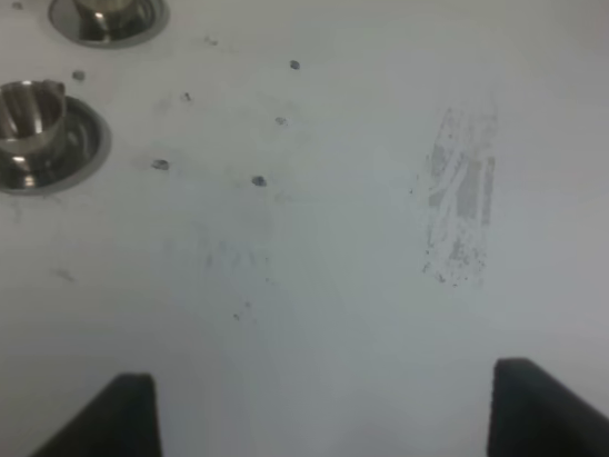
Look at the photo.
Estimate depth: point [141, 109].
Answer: 45.0 cm
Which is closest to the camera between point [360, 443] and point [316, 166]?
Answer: point [360, 443]
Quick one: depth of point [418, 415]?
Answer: 32.5 cm
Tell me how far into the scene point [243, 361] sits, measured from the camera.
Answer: 33.8 cm
